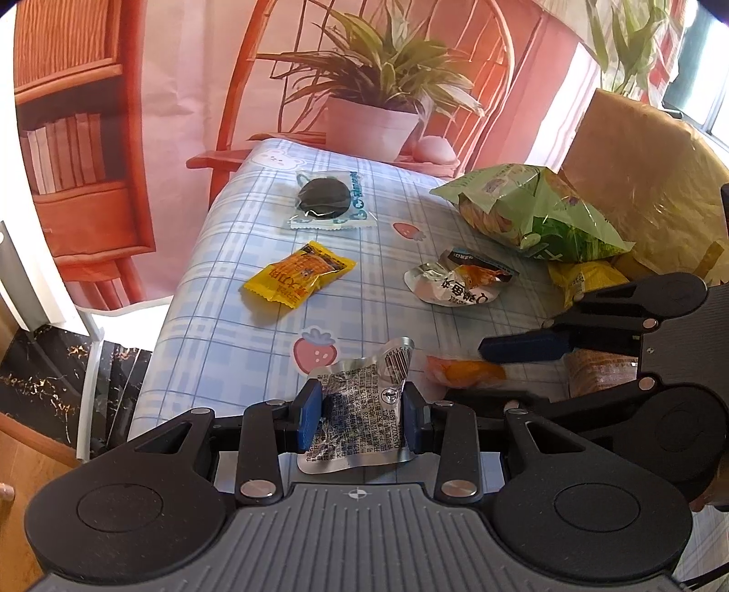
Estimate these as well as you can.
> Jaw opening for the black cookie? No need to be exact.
~43 mm
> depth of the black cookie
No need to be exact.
~269 mm
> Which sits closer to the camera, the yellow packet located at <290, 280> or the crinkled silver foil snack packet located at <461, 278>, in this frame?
The yellow packet
